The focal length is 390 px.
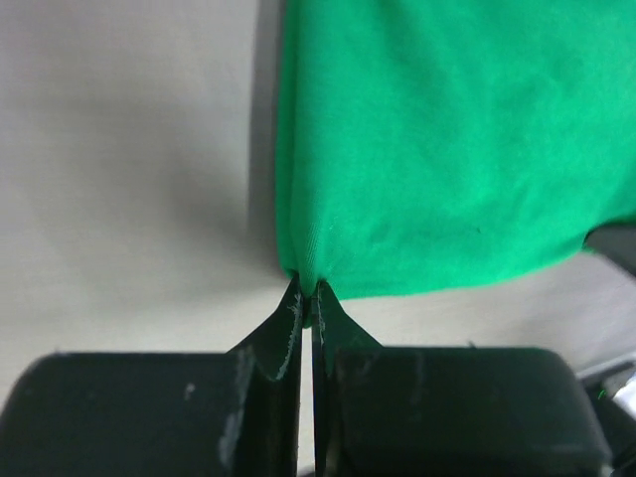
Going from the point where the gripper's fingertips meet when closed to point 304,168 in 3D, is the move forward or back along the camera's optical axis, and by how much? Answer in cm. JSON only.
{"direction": "back", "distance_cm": 2.7}

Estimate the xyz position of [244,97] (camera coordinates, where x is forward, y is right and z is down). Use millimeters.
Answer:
(108, -20, -40)

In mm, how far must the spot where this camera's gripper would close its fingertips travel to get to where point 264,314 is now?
24

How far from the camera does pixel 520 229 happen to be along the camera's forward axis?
7.27 inches

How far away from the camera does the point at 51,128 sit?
0.303 feet

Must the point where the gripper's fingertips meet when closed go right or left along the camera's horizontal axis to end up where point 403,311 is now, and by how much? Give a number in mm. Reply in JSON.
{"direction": "right", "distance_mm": 47}

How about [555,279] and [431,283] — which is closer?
[431,283]

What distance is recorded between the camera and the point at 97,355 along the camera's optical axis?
34mm

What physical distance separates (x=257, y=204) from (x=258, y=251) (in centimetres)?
1.9

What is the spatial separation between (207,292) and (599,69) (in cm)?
17.4

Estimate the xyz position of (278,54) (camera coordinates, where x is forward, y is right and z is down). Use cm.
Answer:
(10.5, -1.1, -5.1)

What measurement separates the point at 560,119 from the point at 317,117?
0.361 ft

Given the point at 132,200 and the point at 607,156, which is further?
the point at 607,156

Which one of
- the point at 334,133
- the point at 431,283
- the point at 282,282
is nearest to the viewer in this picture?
the point at 334,133

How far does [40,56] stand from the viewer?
84 millimetres

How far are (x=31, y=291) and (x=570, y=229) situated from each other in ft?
0.785

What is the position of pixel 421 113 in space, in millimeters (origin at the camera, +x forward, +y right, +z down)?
(129, 34, -42)

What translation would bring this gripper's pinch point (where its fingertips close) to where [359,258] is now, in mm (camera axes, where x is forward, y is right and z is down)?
(0, 19, -11)

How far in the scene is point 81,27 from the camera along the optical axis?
8.5 centimetres

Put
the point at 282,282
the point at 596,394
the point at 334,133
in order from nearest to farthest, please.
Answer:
the point at 334,133
the point at 282,282
the point at 596,394

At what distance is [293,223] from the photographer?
0.432 feet

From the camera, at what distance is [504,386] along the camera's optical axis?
3.3cm

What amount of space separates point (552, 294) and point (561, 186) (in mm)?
115

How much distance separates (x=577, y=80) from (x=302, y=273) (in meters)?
0.131

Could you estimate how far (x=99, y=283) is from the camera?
0.393 feet

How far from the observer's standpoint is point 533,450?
2.9 centimetres

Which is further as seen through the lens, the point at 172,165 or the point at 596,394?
the point at 596,394
